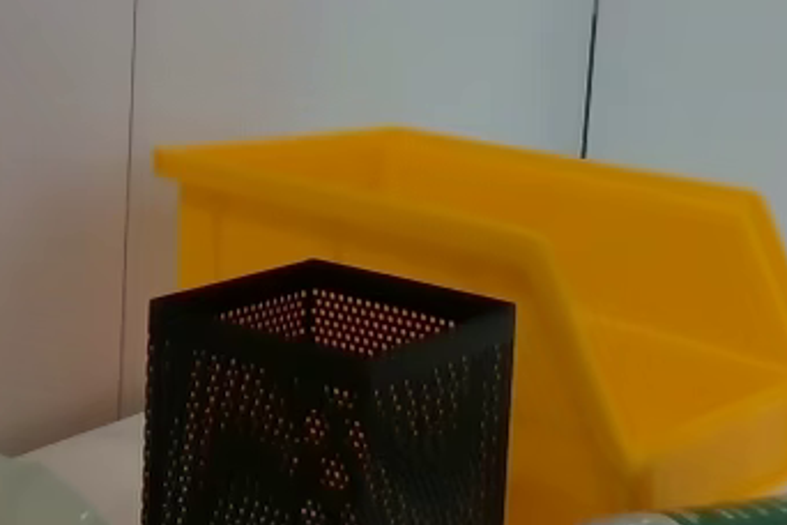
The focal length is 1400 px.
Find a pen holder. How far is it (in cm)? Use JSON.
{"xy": [327, 401], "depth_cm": 32.7}
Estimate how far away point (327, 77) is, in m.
0.69
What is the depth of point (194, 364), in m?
0.35
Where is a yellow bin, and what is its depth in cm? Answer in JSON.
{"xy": [675, 369], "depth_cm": 52.6}
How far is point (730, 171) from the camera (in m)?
0.85
